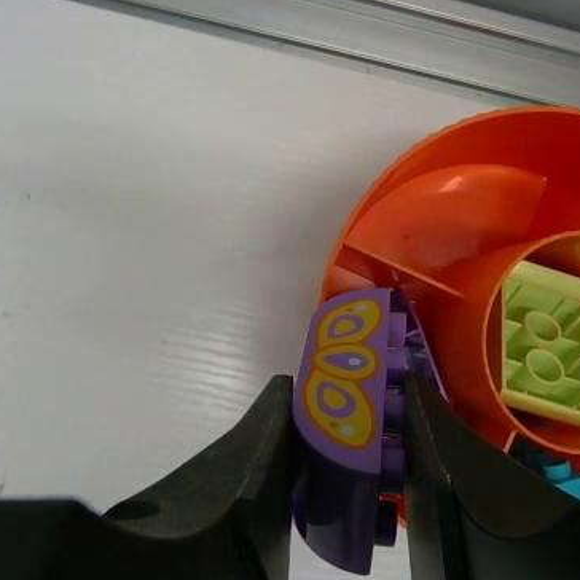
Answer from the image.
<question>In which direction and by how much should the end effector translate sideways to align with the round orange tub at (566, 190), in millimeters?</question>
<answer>Right: 86 mm</answer>
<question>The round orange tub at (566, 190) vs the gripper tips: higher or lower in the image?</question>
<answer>Higher</answer>
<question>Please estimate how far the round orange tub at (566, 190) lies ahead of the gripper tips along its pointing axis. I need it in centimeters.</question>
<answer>About 11.3 cm</answer>
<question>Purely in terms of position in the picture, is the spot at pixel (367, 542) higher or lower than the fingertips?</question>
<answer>Lower</answer>
